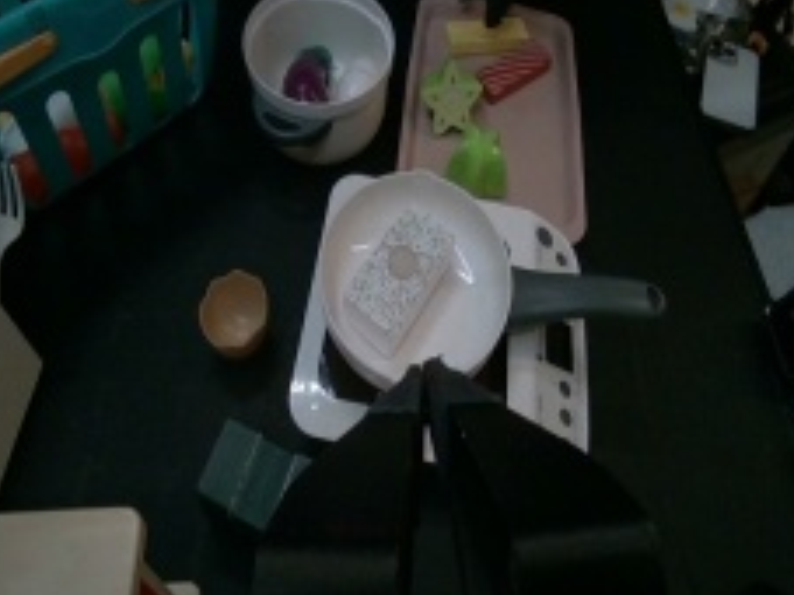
[request] Does moving the white pan near 477,295 to where the egg block near 473,36 is mean moving it farther from the camera or closer to the camera?
[reply] farther
[request] I need to know whether the small brown cup is too wide for fingers that open to 6.9 centimetres. Is it?
[reply] No
[request] Can you tell me if the small brown cup is right or left of the egg block near 473,36 in this shot?
[reply] left
[request] Tell me whether the egg block near 473,36 is left or right of the white bowl near 316,64 in the image.
[reply] right
[request] From the viewpoint of the camera, is the small brown cup to the right or left of the white pan near 477,295?
[reply] left
[request] In this photo, which way must the white pan near 477,295 travel vertically to reach the white bowl near 316,64: up or down?
[reply] up
